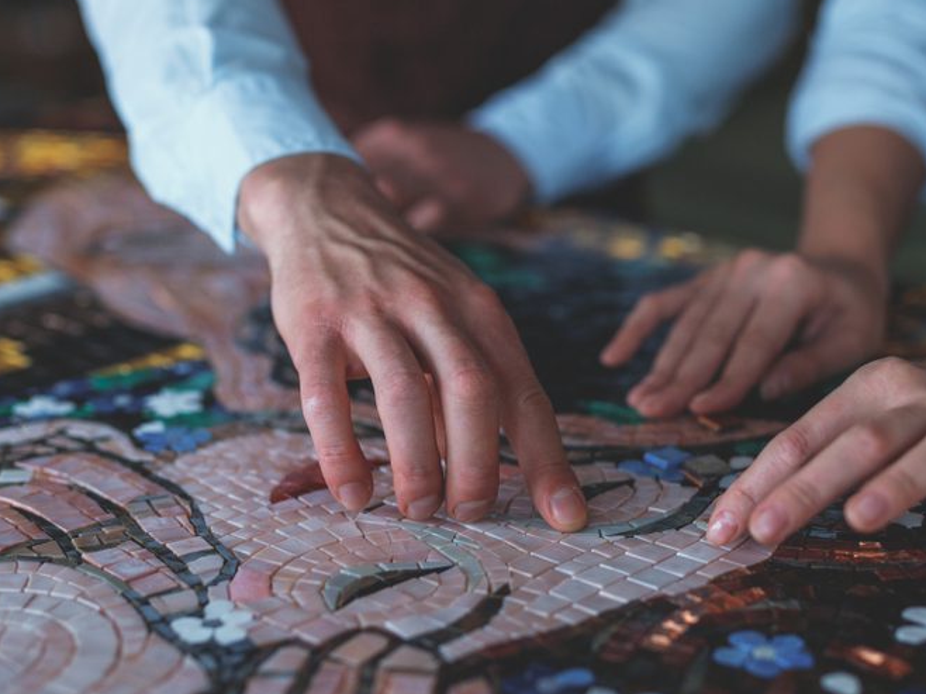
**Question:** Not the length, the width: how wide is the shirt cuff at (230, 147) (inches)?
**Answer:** 3.7 inches

